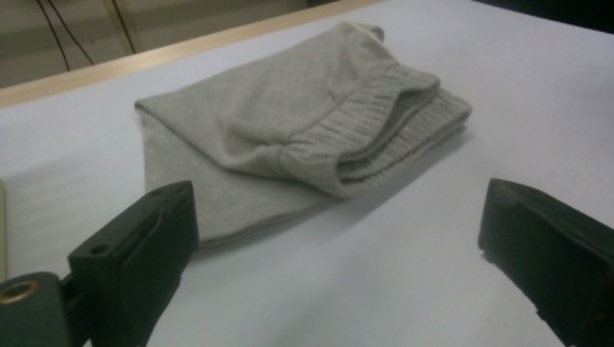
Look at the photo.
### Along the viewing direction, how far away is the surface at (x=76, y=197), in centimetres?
20.5 centimetres

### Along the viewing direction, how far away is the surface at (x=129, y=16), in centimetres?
122.0 centimetres

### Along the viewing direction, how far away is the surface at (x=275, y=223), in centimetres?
18.9 centimetres

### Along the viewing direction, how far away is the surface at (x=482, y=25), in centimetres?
42.4 centimetres

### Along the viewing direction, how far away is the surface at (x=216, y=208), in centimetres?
19.6 centimetres

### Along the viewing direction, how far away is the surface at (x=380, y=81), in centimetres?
22.6 centimetres

